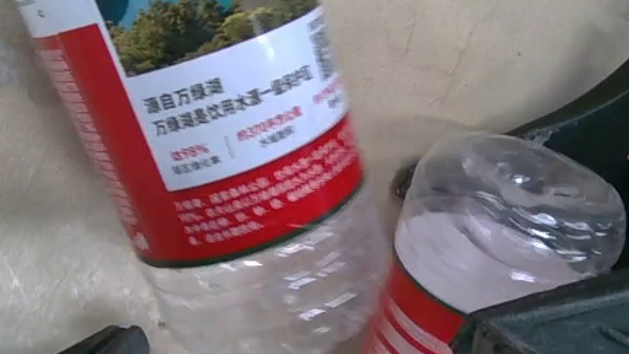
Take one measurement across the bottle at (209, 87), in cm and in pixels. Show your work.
True size ≈ 5.7 cm
Edge pixels: (84, 143), (327, 36)
Size in the image = √((327 − 84)² + (143 − 36)²) = 266 px
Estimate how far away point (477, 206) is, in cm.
17.2
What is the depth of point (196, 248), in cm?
14.0
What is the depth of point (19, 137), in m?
0.165
